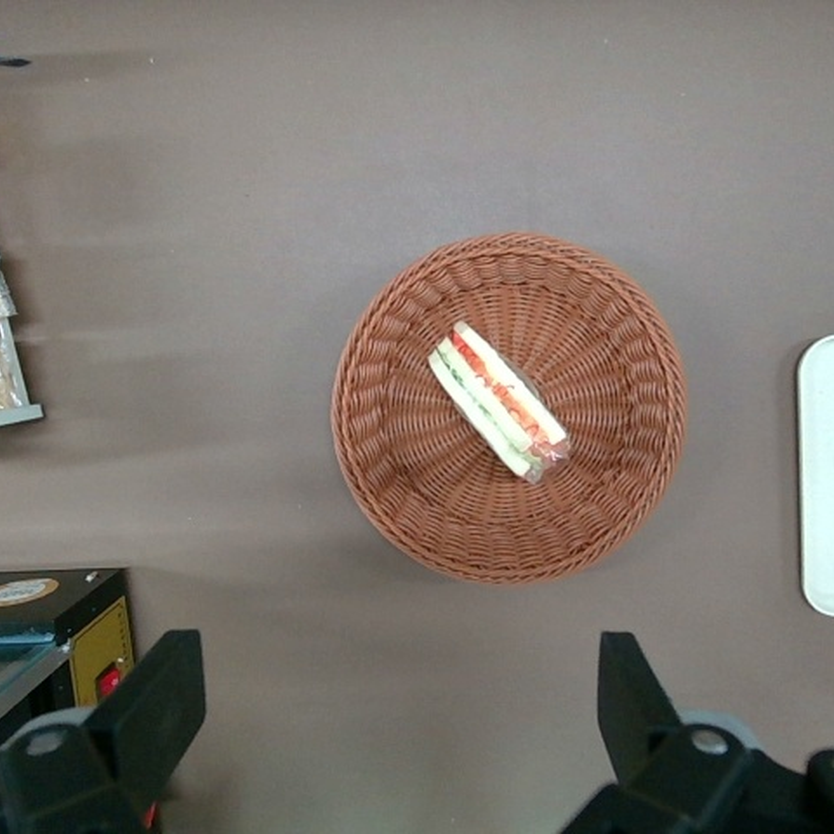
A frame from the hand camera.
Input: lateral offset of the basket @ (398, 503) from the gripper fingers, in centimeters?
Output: 3.6 cm to the left to line up with the basket @ (398, 503).
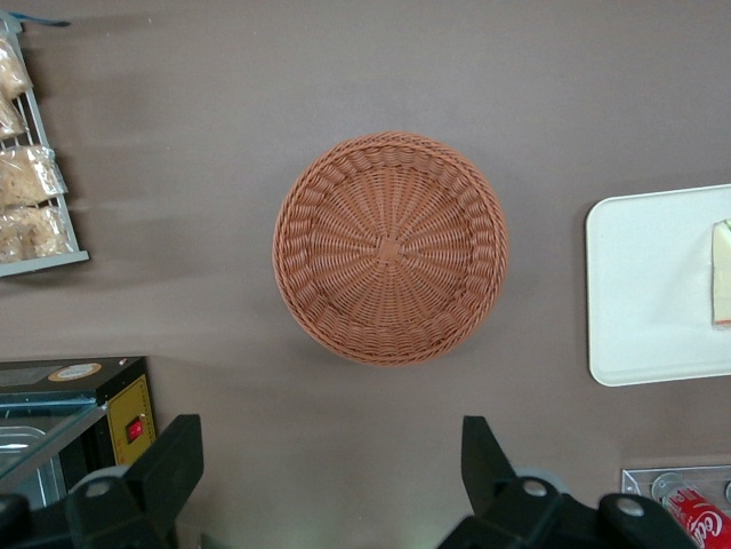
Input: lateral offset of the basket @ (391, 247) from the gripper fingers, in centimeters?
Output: 4.5 cm to the right to line up with the basket @ (391, 247).
